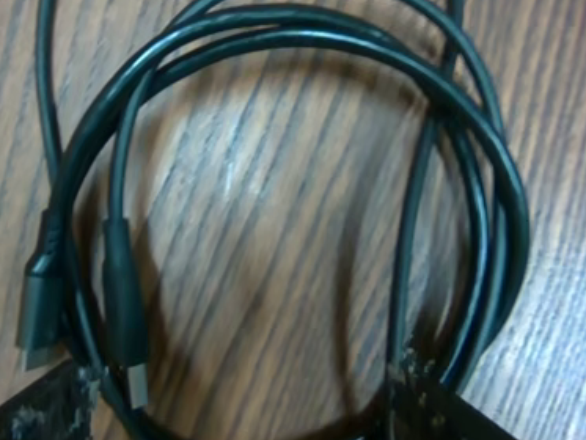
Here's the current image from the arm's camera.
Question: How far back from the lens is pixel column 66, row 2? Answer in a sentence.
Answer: The distance between the lens and pixel column 66, row 2 is 0.141 metres.

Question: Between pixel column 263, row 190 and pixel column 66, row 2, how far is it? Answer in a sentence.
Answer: The estimated distance from pixel column 263, row 190 to pixel column 66, row 2 is 0.079 metres.

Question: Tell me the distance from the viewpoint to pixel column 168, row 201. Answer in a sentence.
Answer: The camera sees pixel column 168, row 201 at a depth of 0.142 metres.

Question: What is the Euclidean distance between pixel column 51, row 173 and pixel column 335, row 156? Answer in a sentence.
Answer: A straight line from pixel column 51, row 173 to pixel column 335, row 156 would be 0.080 metres long.

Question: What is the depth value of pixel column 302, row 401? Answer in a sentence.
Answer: Pixel column 302, row 401 lies at roughly 0.143 metres from the camera.

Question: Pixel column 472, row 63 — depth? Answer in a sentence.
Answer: In camera coordinates, pixel column 472, row 63 has a depth of 0.128 metres.

